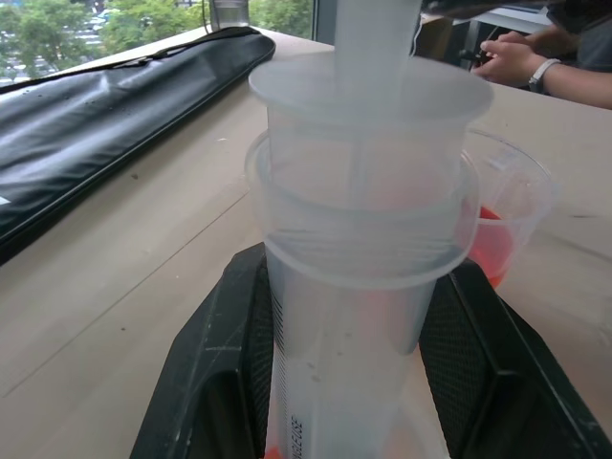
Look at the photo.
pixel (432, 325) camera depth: 7.8 cm.
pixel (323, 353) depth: 7.9 cm.
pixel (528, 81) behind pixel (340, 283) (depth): 70.0 cm.
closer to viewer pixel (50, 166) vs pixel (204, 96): Pixel (50, 166).
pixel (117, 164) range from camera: 32.9 cm.
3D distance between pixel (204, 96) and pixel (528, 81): 68.3 cm.
